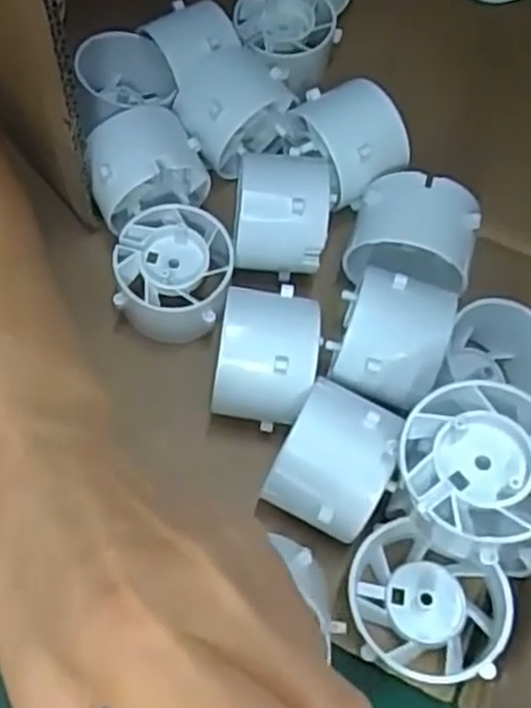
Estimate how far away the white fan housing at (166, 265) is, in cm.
31.4
